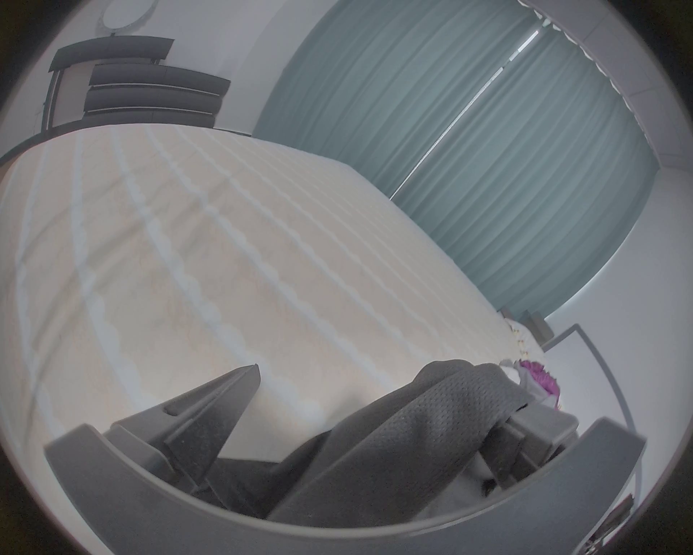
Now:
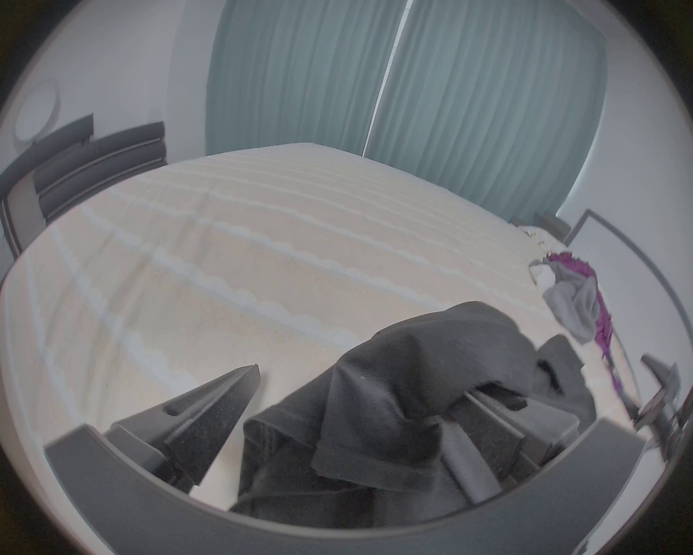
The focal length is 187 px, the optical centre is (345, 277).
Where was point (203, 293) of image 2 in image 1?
[175, 290]
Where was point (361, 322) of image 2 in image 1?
[308, 380]
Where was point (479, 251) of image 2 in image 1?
[456, 337]
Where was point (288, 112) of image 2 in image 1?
[342, 129]
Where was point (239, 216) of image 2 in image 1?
[244, 220]
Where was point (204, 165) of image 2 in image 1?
[241, 145]
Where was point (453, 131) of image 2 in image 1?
[480, 209]
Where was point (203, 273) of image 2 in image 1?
[184, 268]
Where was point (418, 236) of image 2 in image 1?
[403, 305]
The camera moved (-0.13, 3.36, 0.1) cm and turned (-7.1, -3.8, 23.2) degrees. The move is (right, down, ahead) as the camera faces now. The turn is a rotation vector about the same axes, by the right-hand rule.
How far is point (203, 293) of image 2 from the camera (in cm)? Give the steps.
In image 1: (175, 290)
Lens distortion: too large to triangulate
Depth by eye ≈ 12.9 cm
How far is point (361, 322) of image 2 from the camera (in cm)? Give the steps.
In image 1: (308, 380)
Lens distortion: too large to triangulate
Depth by eye ≈ 15.2 cm
